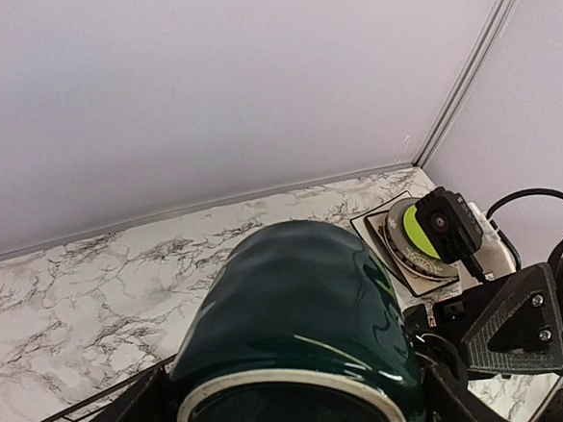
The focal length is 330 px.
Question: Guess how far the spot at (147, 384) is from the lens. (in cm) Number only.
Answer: 7.9

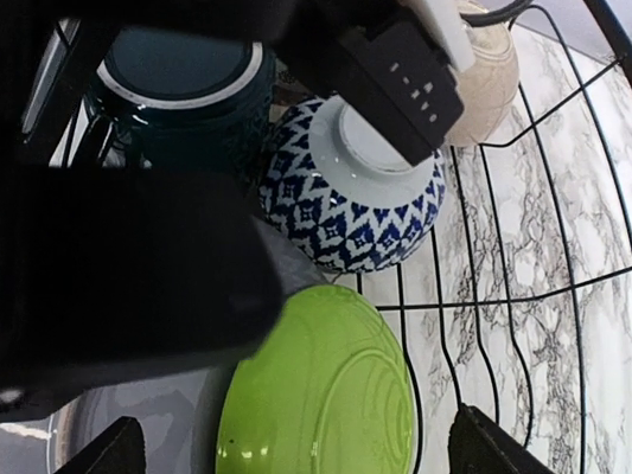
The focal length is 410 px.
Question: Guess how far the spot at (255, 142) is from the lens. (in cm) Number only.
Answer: 18.1

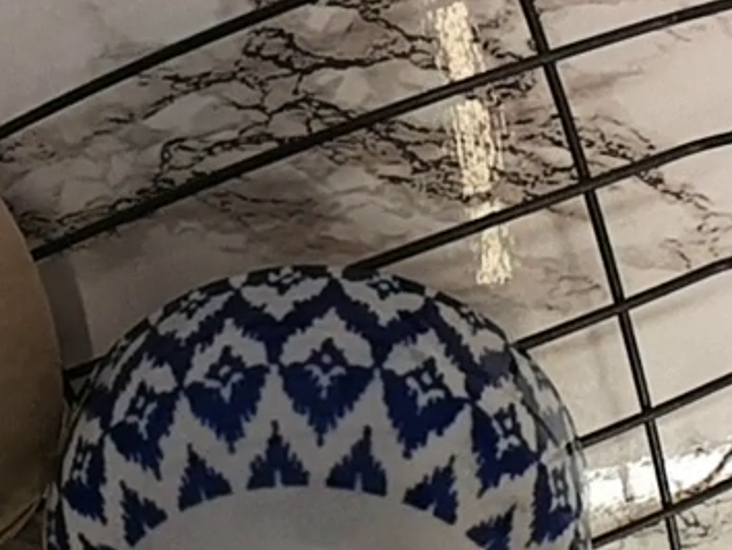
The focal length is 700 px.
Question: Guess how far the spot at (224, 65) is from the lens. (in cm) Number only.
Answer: 15.0

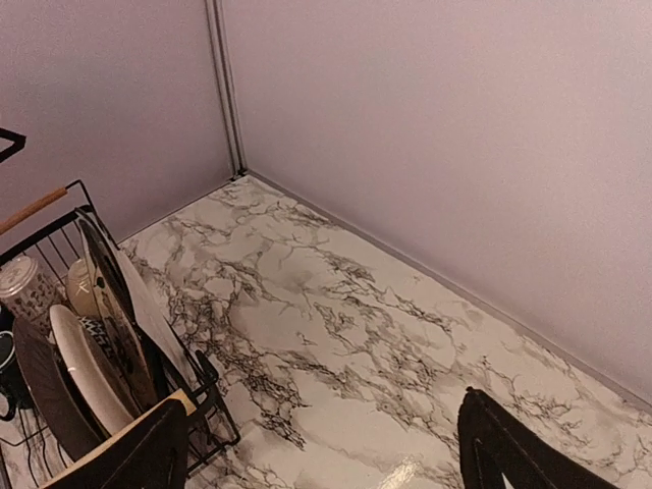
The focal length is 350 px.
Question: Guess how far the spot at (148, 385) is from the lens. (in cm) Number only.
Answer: 35.2

